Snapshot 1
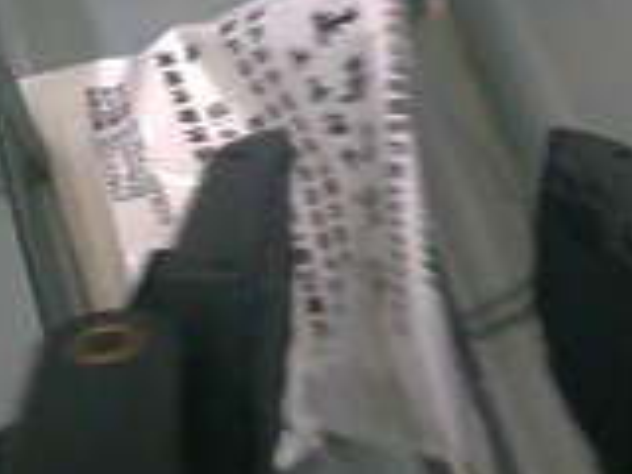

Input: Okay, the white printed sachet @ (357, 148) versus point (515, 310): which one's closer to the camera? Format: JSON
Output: {"answer": "white printed sachet @ (357, 148)"}
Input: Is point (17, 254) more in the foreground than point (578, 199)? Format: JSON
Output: {"answer": false}
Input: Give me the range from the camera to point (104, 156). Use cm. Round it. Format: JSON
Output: {"answer_cm": 14}
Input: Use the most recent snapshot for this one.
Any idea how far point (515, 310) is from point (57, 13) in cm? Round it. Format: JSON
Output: {"answer_cm": 10}
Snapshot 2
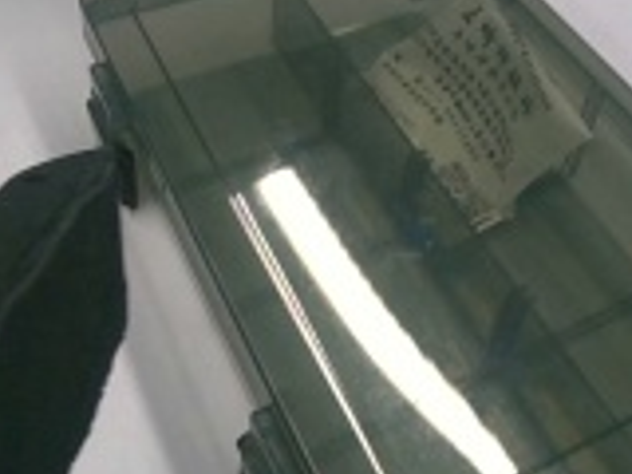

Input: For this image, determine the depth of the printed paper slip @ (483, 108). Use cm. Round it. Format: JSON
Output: {"answer_cm": 27}
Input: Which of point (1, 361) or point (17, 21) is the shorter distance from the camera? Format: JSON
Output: {"answer": "point (1, 361)"}
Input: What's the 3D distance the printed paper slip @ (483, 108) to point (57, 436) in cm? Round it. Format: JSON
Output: {"answer_cm": 22}
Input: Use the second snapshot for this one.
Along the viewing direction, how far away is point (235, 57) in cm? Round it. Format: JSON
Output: {"answer_cm": 31}
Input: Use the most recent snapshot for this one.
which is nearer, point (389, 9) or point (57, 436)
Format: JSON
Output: {"answer": "point (57, 436)"}
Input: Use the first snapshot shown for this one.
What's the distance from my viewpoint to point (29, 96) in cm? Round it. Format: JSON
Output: {"answer_cm": 15}
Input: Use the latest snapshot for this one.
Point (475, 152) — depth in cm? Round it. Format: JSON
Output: {"answer_cm": 28}
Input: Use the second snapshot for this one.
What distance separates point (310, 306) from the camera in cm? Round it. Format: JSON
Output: {"answer_cm": 25}
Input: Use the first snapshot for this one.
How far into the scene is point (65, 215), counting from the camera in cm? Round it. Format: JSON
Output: {"answer_cm": 14}
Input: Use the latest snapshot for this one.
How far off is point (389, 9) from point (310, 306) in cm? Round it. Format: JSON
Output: {"answer_cm": 11}
